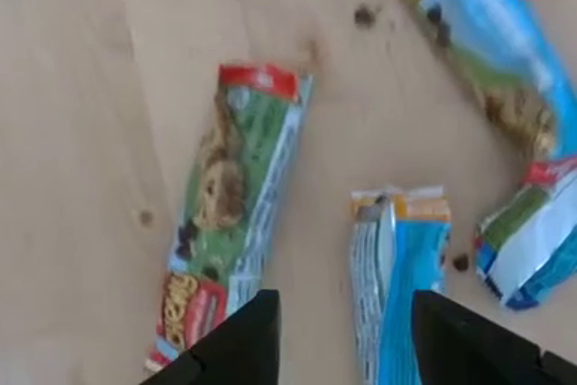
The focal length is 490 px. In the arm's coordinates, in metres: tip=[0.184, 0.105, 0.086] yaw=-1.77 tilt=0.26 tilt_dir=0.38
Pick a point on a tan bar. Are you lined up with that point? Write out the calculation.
Tan bar: at (218, 216)
Where the gripper would land: (357, 247)
Error right in the image ≈ -0.053 m
Error up in the image ≈ 0.011 m
Image right, in the arm's axes = (cos(yaw), sin(yaw)) = (cos(-1.77), sin(-1.77)) = (-0.198, -0.980)
Image up, in the arm's axes = (-sin(yaw), cos(yaw)) = (0.980, -0.198)
Move = error right * image right + error up * image up = -0.053 * (-0.198, -0.980) + 0.011 * (0.980, -0.198) = (0.021, 0.050) m
Goal = tip + move = (0.184, 0.105) + (0.021, 0.050) = (0.205, 0.155) m
Distance to move = sqrt(0.021^2 + 0.050^2) = 0.054 m
Lined up (within 0.02 m)? 0.054 >= 0.02, so no
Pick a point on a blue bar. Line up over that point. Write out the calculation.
Blue bar: at (396, 313)
Where the gripper would land: (357, 247)
Error right in the image ≈ 0.015 m
Error up in the image ≈ -0.024 m
Image right, in the arm's axes = (cos(yaw), sin(yaw)) = (cos(-1.77), sin(-1.77)) = (-0.198, -0.980)
Image up, in the arm's axes = (-sin(yaw), cos(yaw)) = (0.980, -0.198)
Move = error right * image right + error up * image up = 0.015 * (-0.198, -0.980) + (-0.024) * (0.980, -0.198) = (-0.026, -0.010) m
Goal = tip + move = (0.184, 0.105) + (-0.026, -0.010) = (0.158, 0.095) m
Distance to move = sqrt((-0.026)^2 + (-0.010)^2) = 0.028 m
Lined up before the move (within 0.02 m)? 0.028 >= 0.02, so no
